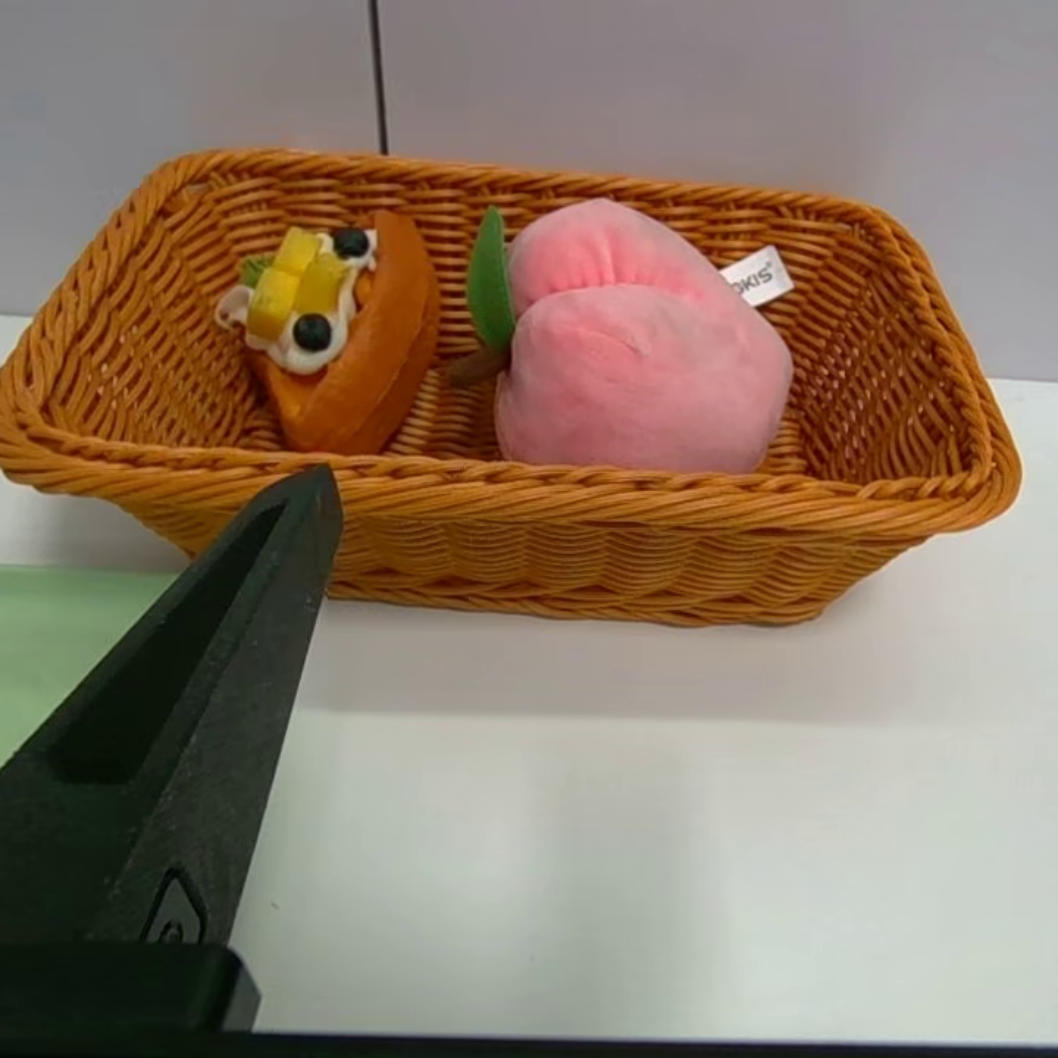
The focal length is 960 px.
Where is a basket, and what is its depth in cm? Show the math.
Pixel: (130, 387)
Edge pixels: (15, 349), (1006, 431)
Size in the image = sqrt((1006 - 15)**2 + (431 - 349)**2) = 994 px
True size ~ 29.1 cm
Depth = focal length * true size / size in the image = 960 * 29.1 / 994 = 28.1 cm
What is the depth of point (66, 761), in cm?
8.0
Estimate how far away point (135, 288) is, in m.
0.322
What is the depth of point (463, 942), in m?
0.253
